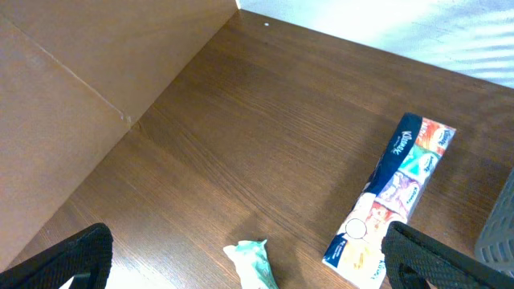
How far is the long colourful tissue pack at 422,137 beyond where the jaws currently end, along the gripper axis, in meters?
0.280 meters
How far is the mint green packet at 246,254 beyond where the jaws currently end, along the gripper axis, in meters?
0.199 meters
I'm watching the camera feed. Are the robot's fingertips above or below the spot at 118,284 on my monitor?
Above
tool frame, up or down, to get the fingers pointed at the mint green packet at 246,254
Down
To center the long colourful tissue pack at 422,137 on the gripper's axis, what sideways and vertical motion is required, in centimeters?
Right: 24.4 centimeters / down: 8.7 centimeters
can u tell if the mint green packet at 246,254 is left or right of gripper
Left
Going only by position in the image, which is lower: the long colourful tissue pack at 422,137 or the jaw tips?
The jaw tips
